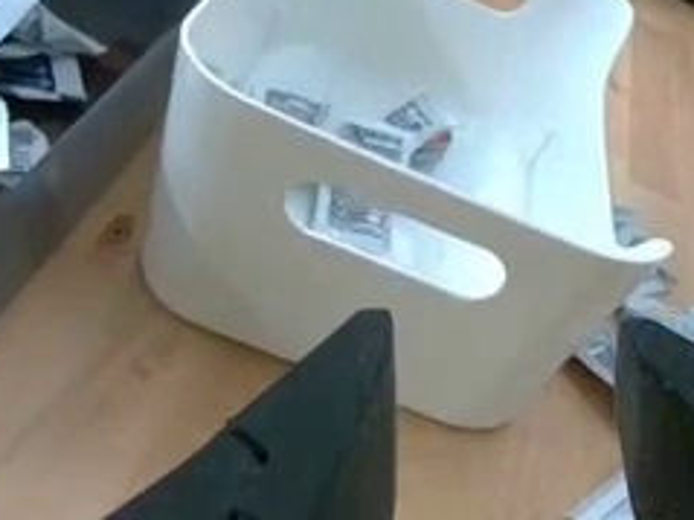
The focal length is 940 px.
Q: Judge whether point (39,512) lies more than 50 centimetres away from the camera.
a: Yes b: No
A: b
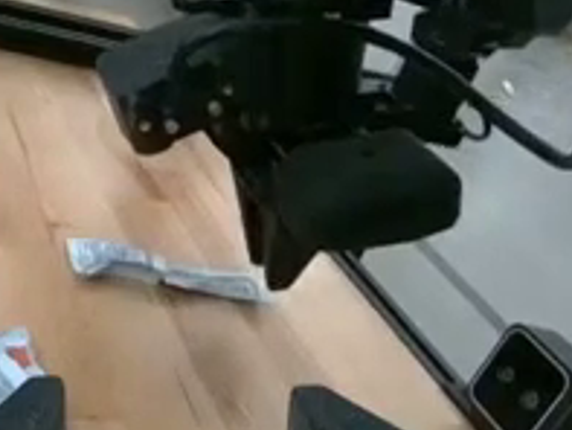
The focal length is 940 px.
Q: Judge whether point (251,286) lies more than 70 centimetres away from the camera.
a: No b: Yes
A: a
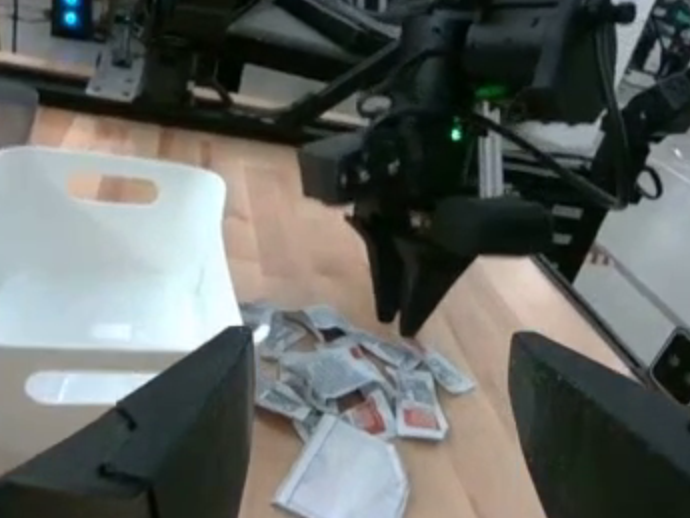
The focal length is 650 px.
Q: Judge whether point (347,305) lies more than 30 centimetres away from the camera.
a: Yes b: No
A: a
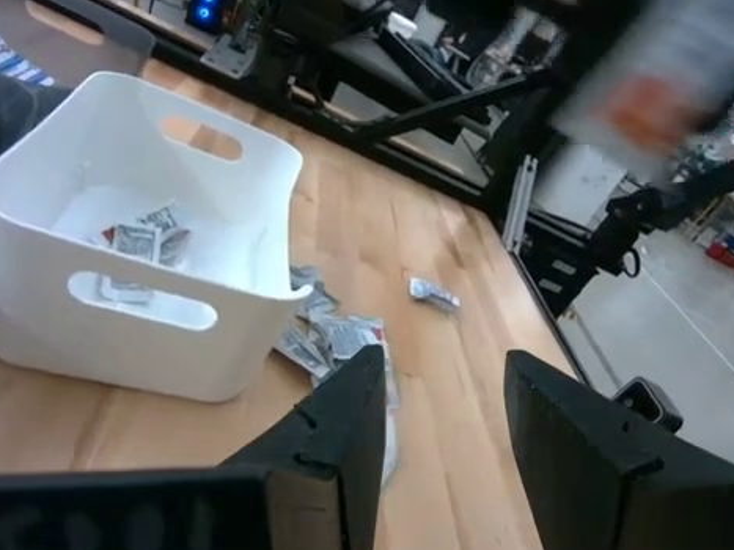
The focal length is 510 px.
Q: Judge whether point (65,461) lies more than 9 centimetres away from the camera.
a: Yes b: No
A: a
